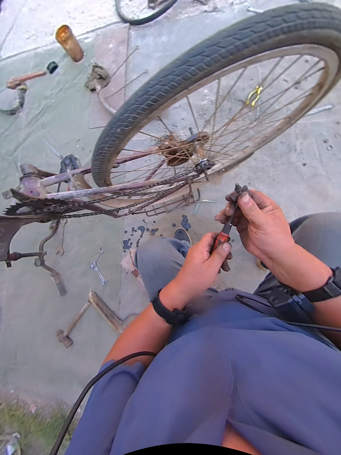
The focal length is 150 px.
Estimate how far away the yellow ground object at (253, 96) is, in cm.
85.1
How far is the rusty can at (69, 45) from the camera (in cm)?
99.7
